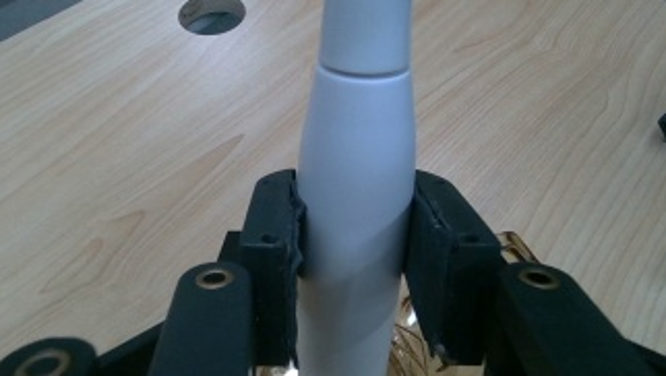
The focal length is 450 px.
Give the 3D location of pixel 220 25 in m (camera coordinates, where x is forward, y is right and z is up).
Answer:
(0.326, -0.084, 0.121)

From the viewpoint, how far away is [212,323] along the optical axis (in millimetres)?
61

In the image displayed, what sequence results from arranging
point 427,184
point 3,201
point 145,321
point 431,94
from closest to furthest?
1. point 427,184
2. point 145,321
3. point 3,201
4. point 431,94

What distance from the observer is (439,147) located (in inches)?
10.55

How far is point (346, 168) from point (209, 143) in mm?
192

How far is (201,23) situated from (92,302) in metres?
0.216

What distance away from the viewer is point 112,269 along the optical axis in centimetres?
21.6

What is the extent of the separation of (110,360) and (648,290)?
24.9 centimetres

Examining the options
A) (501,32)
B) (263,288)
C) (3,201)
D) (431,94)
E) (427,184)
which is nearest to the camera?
(263,288)

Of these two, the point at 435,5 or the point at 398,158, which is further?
the point at 435,5

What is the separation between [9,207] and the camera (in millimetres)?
230

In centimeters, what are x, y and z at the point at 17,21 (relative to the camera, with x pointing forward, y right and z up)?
(114.5, -85.8, 45.4)

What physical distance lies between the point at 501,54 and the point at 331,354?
0.271m

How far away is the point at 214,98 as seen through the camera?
28.0 cm

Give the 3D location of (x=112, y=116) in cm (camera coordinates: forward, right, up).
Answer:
(26.7, -13.6, 4.4)

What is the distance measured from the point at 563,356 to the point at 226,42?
29.8 cm

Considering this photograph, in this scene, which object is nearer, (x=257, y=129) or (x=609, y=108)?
(x=257, y=129)

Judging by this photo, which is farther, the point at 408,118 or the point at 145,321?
the point at 145,321

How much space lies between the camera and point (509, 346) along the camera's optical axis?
71 millimetres

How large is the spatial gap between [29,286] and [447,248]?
216 mm

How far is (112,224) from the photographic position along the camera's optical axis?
22.9cm

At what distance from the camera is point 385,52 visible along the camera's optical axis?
0.258 ft

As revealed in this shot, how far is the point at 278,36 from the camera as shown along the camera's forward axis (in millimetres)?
314
